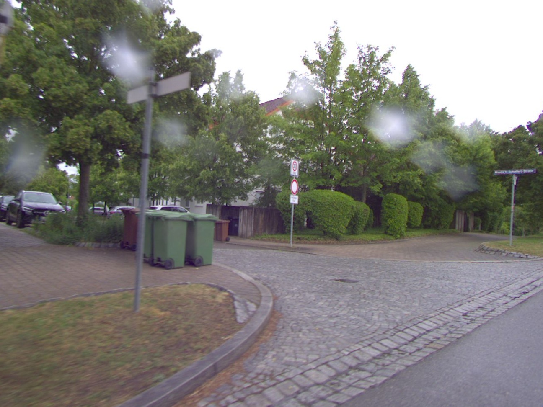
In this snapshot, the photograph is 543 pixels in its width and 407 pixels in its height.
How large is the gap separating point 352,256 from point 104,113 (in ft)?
28.7

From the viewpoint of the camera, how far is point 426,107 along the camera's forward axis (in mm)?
24090

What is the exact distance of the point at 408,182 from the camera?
23.2 meters

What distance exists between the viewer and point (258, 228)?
2077 cm

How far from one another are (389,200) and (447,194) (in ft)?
21.1

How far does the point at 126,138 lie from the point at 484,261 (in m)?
10.6

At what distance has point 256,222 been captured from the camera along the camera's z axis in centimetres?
2064

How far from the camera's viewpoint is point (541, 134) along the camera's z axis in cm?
2375

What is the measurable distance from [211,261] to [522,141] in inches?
792

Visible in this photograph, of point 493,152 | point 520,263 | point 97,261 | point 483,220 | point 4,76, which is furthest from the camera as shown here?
point 483,220

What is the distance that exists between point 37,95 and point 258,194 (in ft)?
74.8

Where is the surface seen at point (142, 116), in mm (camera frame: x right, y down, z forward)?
(-3415, -2227, 10675)

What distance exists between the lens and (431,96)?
25130 millimetres

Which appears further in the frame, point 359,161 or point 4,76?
point 359,161

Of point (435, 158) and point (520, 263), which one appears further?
point (435, 158)

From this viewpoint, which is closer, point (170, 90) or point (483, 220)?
point (170, 90)

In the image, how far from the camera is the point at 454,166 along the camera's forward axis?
82.4 feet

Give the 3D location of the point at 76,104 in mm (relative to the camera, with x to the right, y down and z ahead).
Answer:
(-4455, -2187, 9071)

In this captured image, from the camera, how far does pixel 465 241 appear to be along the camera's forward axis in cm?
1928

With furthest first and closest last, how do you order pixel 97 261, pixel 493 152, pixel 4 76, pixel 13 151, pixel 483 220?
1. pixel 483 220
2. pixel 493 152
3. pixel 13 151
4. pixel 97 261
5. pixel 4 76

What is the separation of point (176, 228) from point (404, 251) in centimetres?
995

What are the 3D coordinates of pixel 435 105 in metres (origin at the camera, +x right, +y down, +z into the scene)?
(9.31, -5.42, 24.98)

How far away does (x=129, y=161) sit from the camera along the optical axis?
9.67 metres
